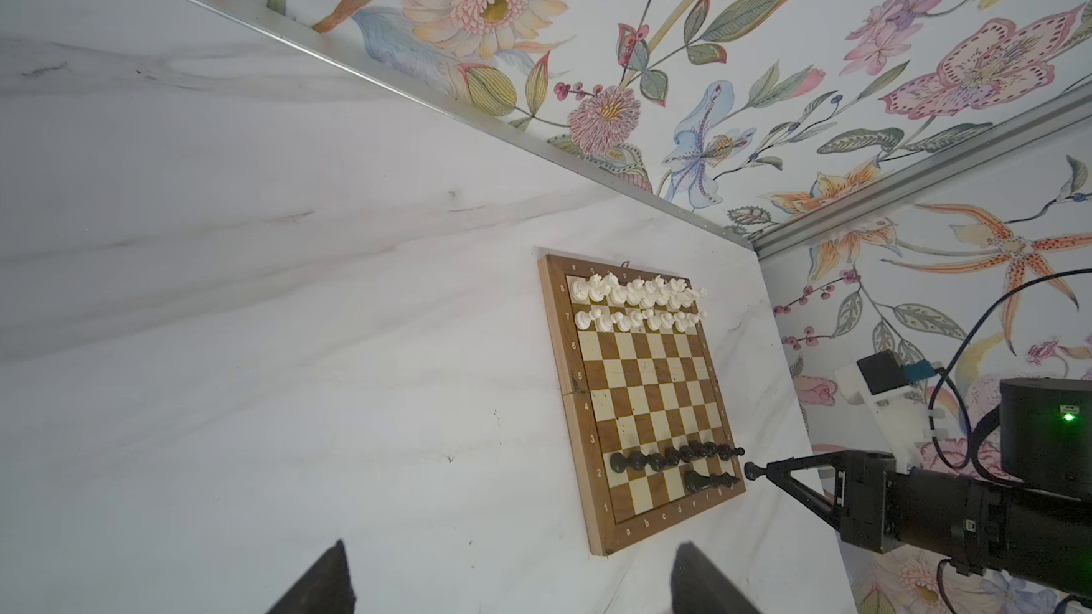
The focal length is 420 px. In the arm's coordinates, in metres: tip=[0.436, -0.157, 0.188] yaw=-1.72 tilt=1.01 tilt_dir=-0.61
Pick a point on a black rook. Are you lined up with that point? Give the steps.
Black rook: pixel (749, 471)
Spot straight below the gripper: (318, 544)
Error right in the picture ≈ 0.404 m
Error up in the picture ≈ 0.052 m
Picture right, in the arm's axes = (cos(yaw), sin(yaw)) = (cos(-1.72), sin(-1.72)) = (-0.149, -0.989)
Picture up, in the arm's axes = (-sin(yaw), cos(yaw)) = (0.989, -0.149)
Move = error right × picture right + error up × picture up = 0.404 × (-0.149, -0.989) + 0.052 × (0.989, -0.149) = (-0.009, -0.407) m
Target = tip + move = (0.436, -0.157) + (-0.009, -0.407) = (0.427, -0.564) m
Length of the move = √((-0.009)² + (-0.407)²) = 0.407 m
Lined up (within 0.02 m)? 0.407 ≥ 0.02, so no
